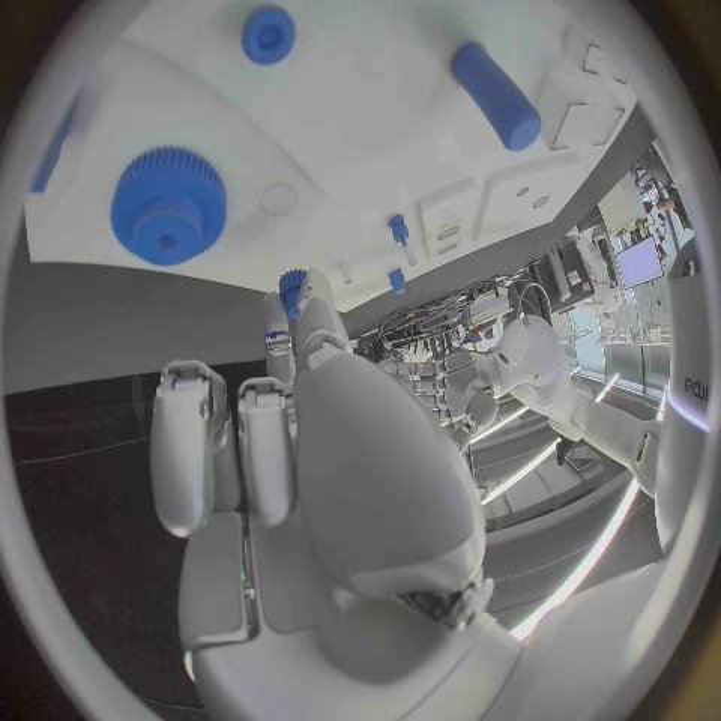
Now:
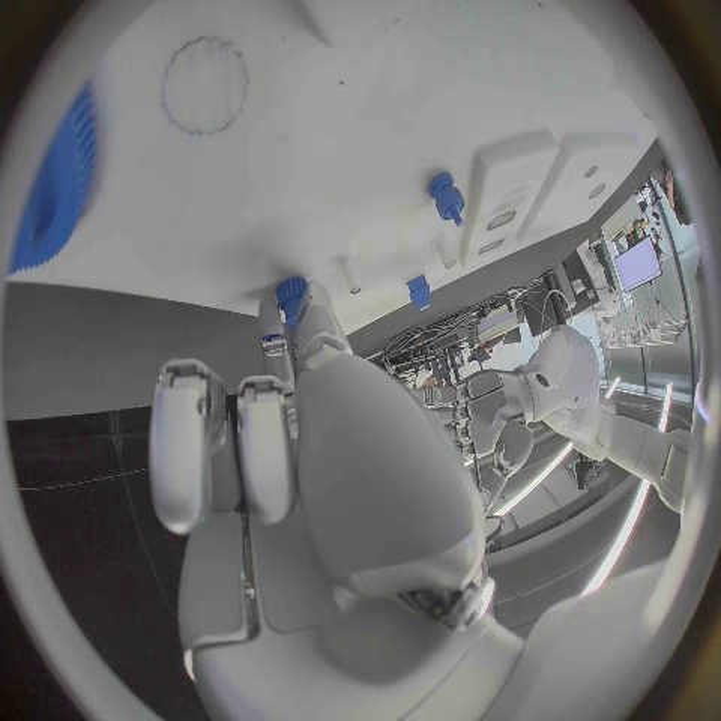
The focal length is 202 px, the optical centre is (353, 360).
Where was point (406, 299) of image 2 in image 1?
[388, 286]
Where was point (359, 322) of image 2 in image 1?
[356, 300]
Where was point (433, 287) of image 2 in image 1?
[407, 278]
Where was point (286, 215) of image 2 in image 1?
[308, 244]
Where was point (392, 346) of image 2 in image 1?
[387, 323]
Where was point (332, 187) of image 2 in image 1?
[333, 231]
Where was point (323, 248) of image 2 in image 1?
[328, 257]
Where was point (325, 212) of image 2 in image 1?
[329, 241]
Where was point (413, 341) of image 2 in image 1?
[407, 320]
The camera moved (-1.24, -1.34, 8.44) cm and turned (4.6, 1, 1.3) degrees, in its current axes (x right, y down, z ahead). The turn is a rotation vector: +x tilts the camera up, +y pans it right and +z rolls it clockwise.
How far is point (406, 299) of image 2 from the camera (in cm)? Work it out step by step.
In image 1: (388, 286)
Lens distortion: too large to triangulate
Estimated depth ≈ 23.7 cm
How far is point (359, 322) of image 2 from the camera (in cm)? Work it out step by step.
In image 1: (356, 300)
Lens distortion: too large to triangulate
Estimated depth ≈ 25.6 cm
